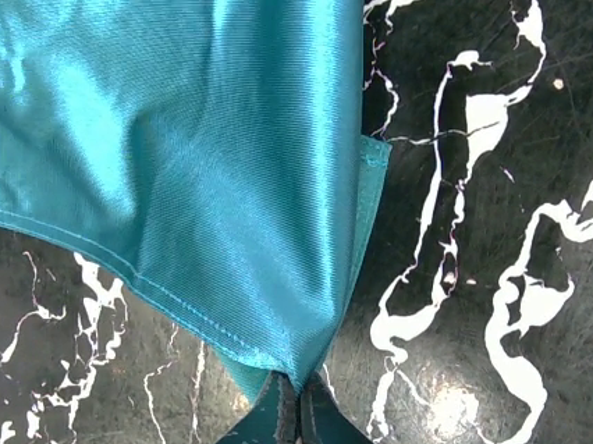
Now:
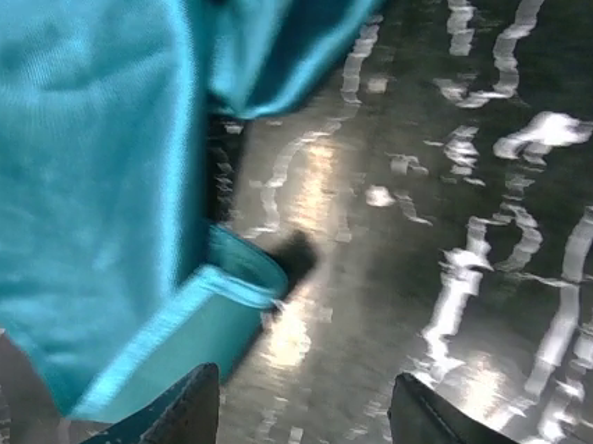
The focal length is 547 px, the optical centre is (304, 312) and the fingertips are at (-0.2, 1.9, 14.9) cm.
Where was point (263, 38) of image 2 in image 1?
out of view
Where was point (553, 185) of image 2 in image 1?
[407, 45]
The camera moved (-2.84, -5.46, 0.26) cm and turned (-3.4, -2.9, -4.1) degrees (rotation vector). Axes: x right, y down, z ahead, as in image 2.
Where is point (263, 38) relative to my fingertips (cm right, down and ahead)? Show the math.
Match in image 1: out of view, so can't triangulate
Estimated depth: about 17.1 cm
Right of the camera = (x - centre x) * depth / focal length = (263 - 304) * 17.1 / 547 = -1.3 cm
Down from the camera = (y - centre y) * depth / focal length = (38 - 312) * 17.1 / 547 = -8.6 cm
Offset = (right, down, depth) - fingertips = (-1.3, -8.6, 17.1) - (-0.2, 1.9, 14.9) = (-1.1, -10.5, 2.2) cm
If I closed now, would that point be between the fingertips? no
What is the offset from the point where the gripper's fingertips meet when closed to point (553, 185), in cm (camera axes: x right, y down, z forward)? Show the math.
Match in image 1: (407, 45)
Lens distortion: small
With the camera's turn undone = (407, 45) rotated by (3.4, 2.9, 4.1) degrees = (461, 10)
Disparity in y = 10 - 185 = -175 px
Pixels from centre = 10 - 312 = -302 px
Depth = (focal length * move down - pixels from centre * move ahead) / disparity = (547 * (-5.46) - (-302) * 0.26) / (-175) = (-2986.62 - (-78.52)) / (-175) = -2908.1 / (-175) = 16.6 cm
Right of the camera = (x - centre x) * depth / focal length = (553 - 304) * 16.6 / 547 = 7.6 cm
Down from the camera = (y - centre y) * depth / focal length = (185 - 312) * 16.6 / 547 = -3.9 cm
Offset = (right, down, depth) - fingertips = (7.6, -3.9, 16.6) - (-0.2, 1.9, 14.9) = (7.8, -5.8, 1.7) cm
If I closed now, would that point be between the fingertips? no
